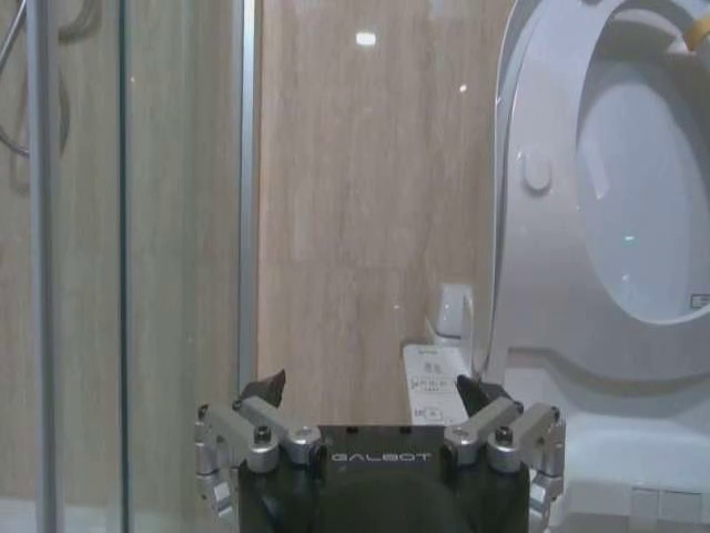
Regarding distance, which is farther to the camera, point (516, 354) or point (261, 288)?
point (261, 288)

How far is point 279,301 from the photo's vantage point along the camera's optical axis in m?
0.72

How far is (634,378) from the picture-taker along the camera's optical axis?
1.445 ft

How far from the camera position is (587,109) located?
49.5 cm

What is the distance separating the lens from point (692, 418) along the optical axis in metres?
0.45

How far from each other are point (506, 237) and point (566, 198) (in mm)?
77

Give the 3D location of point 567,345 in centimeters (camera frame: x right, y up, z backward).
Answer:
(26.0, -6.9, -43.7)

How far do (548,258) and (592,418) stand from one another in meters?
0.19

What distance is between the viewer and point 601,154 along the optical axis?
1.616ft

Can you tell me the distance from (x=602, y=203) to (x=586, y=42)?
0.526 feet

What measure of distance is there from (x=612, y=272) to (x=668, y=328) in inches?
3.32

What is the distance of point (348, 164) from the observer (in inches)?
28.05

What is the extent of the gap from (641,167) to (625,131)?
0.04 metres

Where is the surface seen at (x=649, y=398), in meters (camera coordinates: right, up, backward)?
(0.382, -0.124, -0.458)

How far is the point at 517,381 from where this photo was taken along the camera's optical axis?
17.90 inches

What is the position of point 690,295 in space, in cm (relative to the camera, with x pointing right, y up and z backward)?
(43.2, -2.4, -45.5)

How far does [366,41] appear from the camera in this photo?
69.6 centimetres

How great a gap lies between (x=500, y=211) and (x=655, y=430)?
301mm

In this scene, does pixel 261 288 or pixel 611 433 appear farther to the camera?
pixel 261 288

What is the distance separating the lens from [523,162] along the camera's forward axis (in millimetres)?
422

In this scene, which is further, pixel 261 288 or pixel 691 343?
pixel 261 288
